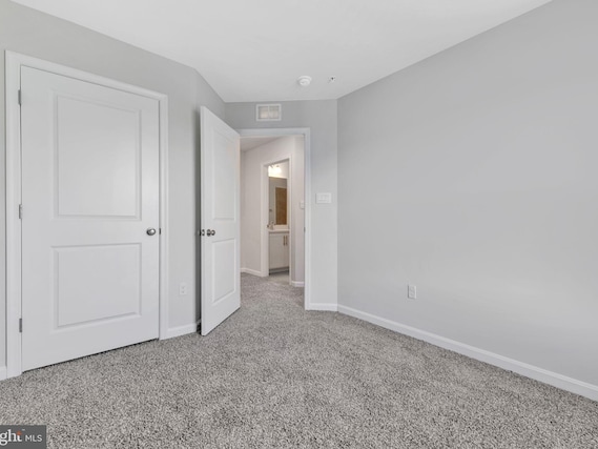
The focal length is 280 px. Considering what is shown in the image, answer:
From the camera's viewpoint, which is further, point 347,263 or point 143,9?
point 347,263

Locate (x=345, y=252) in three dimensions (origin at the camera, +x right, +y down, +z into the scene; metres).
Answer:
(0.51, 0.31, 3.04)

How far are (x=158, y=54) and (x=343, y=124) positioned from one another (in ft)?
5.91

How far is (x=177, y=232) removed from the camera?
247 centimetres

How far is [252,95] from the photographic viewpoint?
120 inches

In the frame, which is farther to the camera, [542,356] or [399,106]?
[399,106]

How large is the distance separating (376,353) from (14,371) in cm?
237

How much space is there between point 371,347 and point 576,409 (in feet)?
3.86

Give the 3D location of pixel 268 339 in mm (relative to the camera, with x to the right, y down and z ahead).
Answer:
(-250, 963, 2364)

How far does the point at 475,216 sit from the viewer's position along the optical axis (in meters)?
1.99

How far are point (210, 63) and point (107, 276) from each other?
193cm

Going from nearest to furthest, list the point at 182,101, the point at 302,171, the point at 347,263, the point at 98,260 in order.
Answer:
1. the point at 98,260
2. the point at 182,101
3. the point at 347,263
4. the point at 302,171

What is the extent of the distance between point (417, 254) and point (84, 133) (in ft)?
8.94

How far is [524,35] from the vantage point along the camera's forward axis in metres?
1.74

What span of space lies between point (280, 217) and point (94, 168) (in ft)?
12.9

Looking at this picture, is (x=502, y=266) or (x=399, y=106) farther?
(x=399, y=106)

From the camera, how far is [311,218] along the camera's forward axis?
3.17 metres

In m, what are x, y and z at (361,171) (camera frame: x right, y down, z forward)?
(0.64, -0.54, 2.84)

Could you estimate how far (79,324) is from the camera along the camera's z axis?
2058mm

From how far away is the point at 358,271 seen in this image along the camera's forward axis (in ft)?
9.48

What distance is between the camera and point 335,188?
10.2 ft

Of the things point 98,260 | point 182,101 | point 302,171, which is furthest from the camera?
point 302,171

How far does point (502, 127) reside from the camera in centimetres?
184
